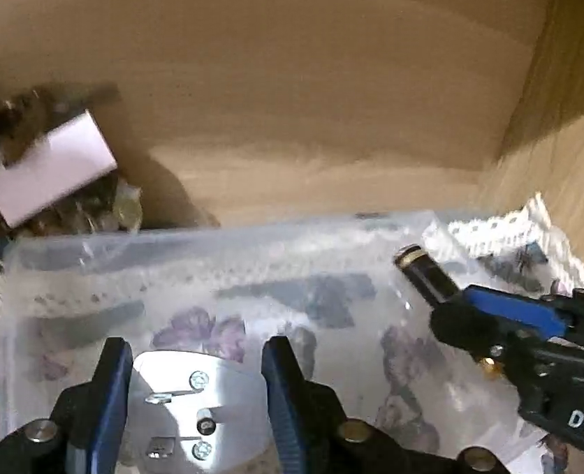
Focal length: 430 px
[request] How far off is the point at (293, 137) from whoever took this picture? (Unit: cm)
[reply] About 35.3 cm.
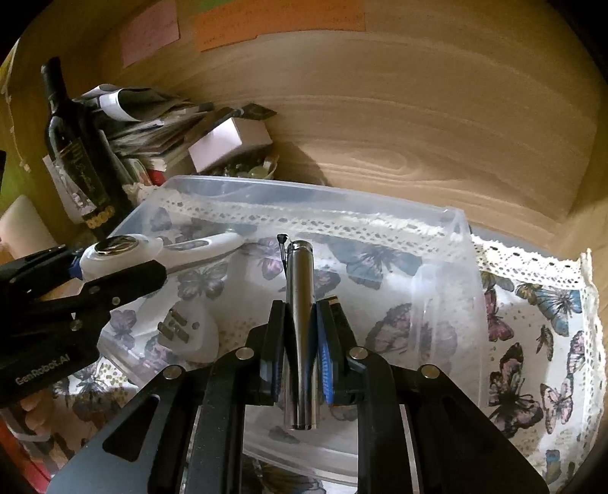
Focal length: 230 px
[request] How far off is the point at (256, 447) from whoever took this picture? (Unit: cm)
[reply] About 10.9 cm.
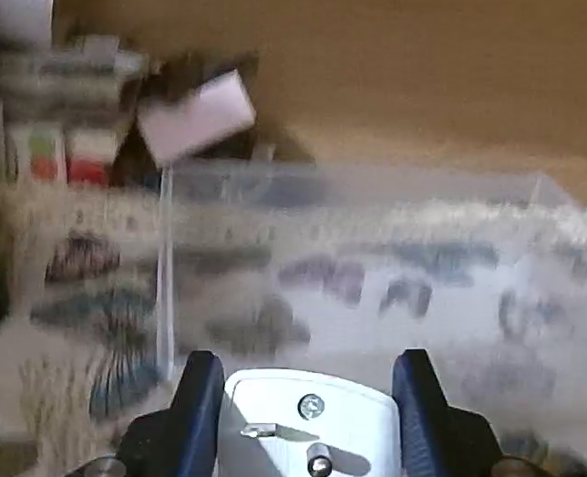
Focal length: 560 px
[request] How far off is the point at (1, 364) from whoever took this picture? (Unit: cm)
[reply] About 26.3 cm.
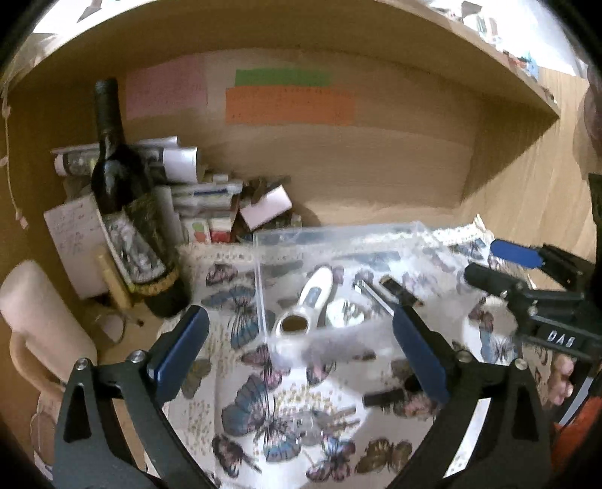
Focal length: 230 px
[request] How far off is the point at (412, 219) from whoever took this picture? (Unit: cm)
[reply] About 48.8 cm.
